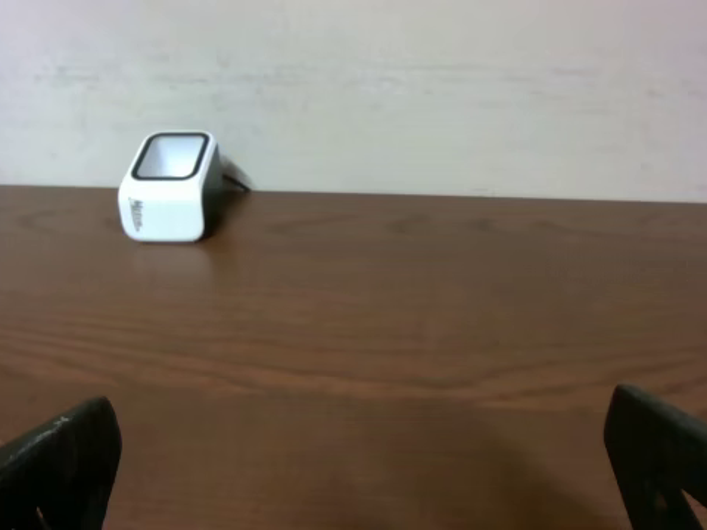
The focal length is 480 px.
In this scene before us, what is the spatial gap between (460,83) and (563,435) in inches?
15.35

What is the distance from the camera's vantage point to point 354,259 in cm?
46.6

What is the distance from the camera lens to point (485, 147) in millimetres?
564

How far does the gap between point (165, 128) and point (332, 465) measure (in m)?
0.478

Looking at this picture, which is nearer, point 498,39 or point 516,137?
point 498,39

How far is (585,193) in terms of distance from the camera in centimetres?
58.2

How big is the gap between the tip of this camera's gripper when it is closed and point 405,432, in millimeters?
209

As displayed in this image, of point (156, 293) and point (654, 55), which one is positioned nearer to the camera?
point (156, 293)

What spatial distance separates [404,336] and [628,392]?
28.1cm

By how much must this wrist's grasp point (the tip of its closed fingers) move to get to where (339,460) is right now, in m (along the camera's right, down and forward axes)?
(-0.008, 0.078, 0.180)

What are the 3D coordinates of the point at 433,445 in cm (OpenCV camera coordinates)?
(4.7, 10.7, 28.3)

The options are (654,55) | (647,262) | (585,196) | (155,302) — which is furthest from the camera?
(585,196)

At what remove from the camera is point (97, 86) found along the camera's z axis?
56.9cm

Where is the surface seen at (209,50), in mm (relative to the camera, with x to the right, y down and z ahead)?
(-162, -242, 537)

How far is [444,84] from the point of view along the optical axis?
532 mm

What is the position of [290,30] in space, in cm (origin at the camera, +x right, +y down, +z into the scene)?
(-6.8, -25.6, 51.8)

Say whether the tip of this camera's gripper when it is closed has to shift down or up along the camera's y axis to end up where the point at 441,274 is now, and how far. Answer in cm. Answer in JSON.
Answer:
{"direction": "up", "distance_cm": 2.6}

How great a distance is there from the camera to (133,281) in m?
0.437

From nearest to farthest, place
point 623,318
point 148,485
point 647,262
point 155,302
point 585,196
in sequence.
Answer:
point 148,485 < point 623,318 < point 155,302 < point 647,262 < point 585,196

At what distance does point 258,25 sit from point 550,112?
338mm

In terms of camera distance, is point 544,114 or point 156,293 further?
point 544,114

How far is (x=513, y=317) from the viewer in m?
0.386

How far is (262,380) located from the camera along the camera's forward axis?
0.331m

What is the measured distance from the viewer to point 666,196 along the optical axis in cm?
57.4

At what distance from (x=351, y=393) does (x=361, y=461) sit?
53mm

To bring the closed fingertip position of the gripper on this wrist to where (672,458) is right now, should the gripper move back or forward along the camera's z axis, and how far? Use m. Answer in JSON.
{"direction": "back", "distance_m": 0.019}

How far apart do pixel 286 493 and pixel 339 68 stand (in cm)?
44.1
